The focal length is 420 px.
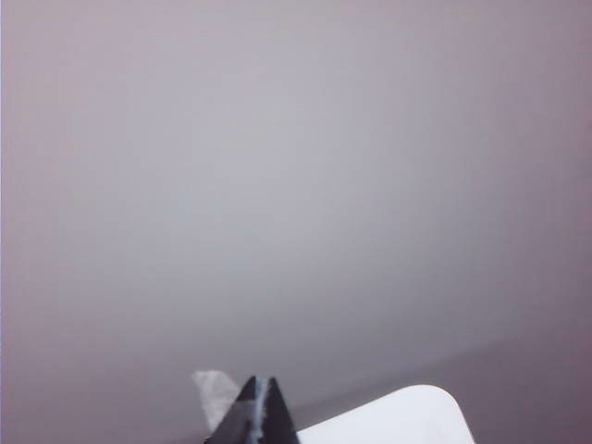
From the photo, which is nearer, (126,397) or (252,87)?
(252,87)

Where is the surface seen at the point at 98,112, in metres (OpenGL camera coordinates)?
(-0.311, 0.166, -0.649)

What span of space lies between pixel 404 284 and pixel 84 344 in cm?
60.1

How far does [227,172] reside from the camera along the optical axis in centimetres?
69.8

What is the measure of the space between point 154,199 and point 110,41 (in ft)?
0.80

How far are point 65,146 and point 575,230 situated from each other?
889 mm

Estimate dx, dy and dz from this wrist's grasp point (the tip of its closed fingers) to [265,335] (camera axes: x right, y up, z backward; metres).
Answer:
(-0.060, -0.181, -0.704)

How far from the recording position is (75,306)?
0.75 m

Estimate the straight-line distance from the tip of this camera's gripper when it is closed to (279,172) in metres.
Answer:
0.62

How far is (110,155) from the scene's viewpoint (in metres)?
0.68

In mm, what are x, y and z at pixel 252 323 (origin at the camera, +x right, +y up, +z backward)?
(-93, -193, -790)

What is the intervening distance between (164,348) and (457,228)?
58.2cm

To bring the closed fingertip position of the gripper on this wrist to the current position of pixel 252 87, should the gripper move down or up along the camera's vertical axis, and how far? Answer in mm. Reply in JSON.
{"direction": "up", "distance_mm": 244}

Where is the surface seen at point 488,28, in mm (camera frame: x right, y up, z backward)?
(283, 291, -638)

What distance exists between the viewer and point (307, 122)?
2.221 ft

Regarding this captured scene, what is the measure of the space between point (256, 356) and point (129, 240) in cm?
32.4

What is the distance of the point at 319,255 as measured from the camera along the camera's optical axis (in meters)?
0.76

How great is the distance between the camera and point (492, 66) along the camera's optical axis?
0.66 metres

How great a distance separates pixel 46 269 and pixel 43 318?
97 mm

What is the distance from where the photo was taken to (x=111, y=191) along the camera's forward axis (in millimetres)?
696

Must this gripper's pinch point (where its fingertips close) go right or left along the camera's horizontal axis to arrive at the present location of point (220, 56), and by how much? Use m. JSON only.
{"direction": "left", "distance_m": 0.113}

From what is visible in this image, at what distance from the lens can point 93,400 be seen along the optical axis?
817mm

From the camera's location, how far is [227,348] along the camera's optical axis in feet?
2.64
